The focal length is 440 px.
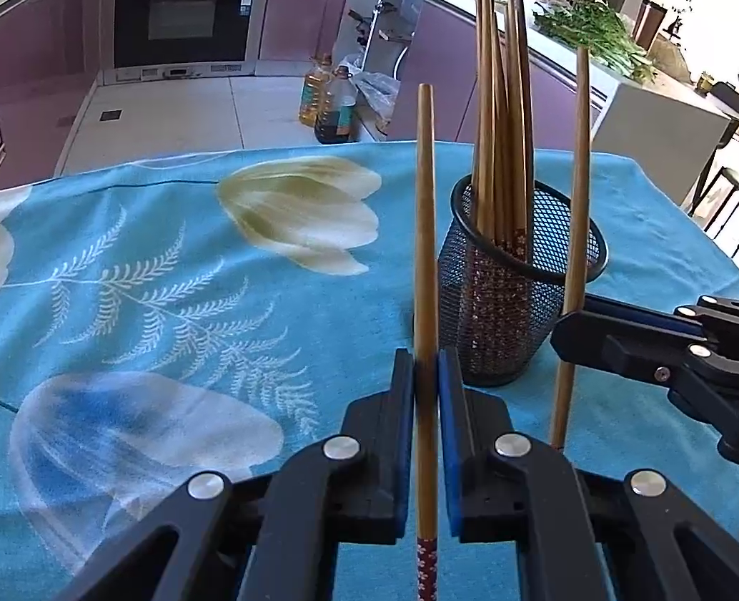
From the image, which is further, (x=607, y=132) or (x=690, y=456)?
(x=607, y=132)

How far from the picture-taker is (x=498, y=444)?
0.081 meters

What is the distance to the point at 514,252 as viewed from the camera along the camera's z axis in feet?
0.775

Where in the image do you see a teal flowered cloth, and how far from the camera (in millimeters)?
(132,251), 258 millimeters

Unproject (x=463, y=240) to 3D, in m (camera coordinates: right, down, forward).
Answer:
(0.046, -0.029, 0.213)

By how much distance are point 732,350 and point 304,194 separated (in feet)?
0.973

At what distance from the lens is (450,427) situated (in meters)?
0.089

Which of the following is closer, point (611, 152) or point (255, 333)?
point (255, 333)

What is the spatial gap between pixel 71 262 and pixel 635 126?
94.9cm

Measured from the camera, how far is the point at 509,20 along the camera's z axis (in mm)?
209

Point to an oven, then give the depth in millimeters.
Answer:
(187,1), 1715 millimeters

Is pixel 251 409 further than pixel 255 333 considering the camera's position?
No

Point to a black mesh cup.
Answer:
(512, 330)

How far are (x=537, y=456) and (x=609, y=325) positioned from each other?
6.9cm

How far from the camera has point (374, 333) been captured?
268 mm

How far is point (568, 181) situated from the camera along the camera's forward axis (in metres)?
0.447

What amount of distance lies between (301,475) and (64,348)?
0.208 meters

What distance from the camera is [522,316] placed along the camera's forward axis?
8.54 inches

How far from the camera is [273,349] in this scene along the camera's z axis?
9.70 inches

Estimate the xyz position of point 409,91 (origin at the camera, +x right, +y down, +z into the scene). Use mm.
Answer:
(127, -712, 1383)
